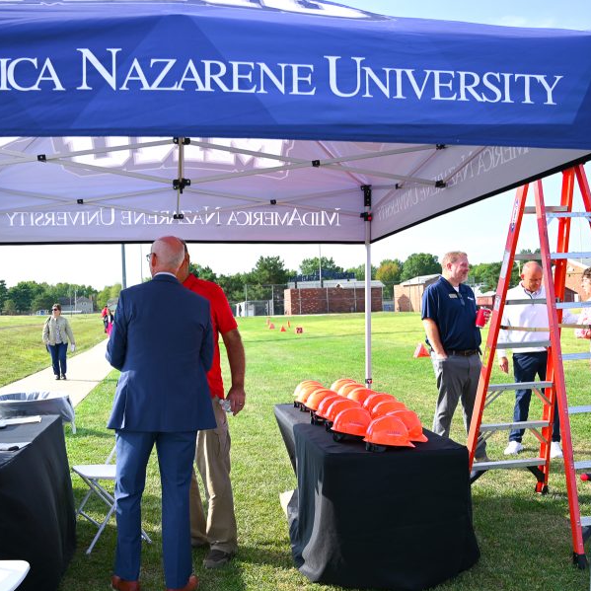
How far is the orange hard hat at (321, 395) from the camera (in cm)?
419.9
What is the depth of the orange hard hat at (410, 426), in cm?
356.2
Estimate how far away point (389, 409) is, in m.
3.606
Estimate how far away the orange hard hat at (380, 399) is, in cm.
374.0
